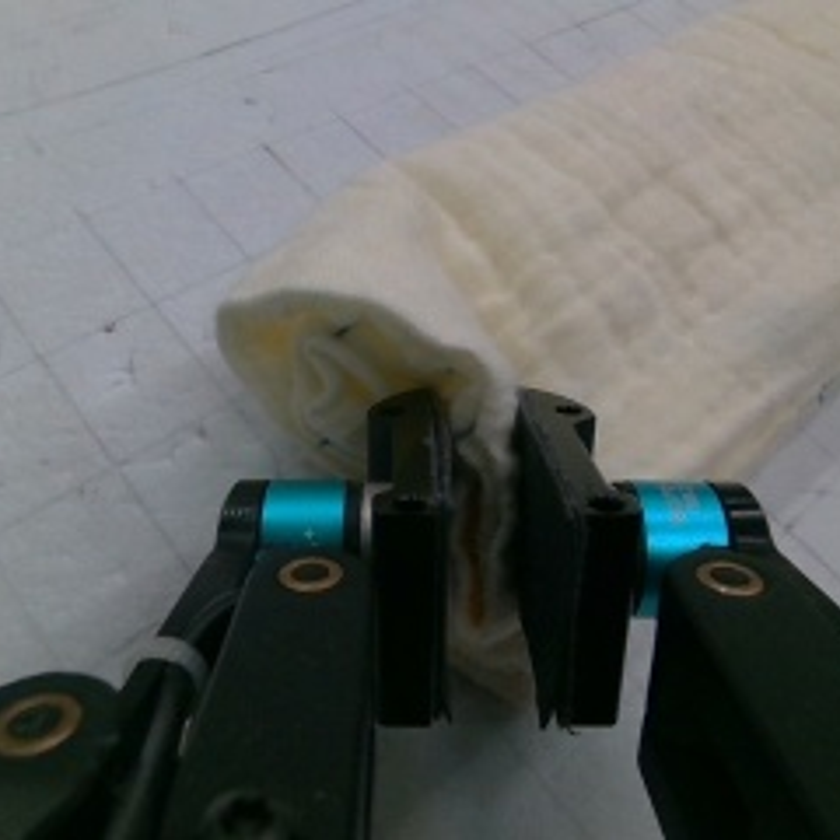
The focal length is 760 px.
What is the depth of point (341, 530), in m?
0.080
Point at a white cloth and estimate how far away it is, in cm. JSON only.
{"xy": [659, 253], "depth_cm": 13.1}
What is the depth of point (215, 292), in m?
0.135
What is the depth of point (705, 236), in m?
0.139
